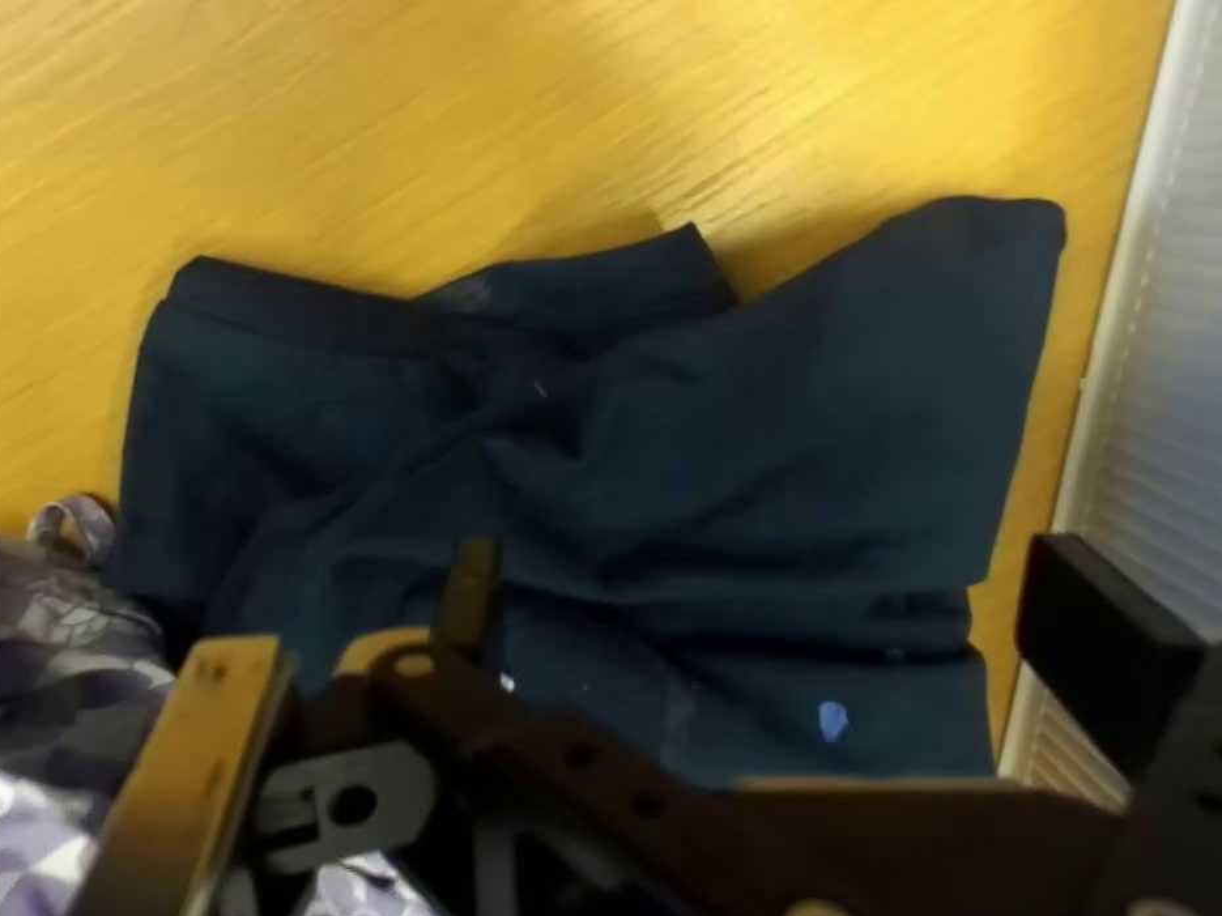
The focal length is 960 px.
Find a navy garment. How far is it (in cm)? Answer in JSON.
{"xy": [599, 458], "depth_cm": 21.0}
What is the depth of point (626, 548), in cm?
21.2
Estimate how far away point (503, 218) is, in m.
0.227
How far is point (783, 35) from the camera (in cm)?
22.2
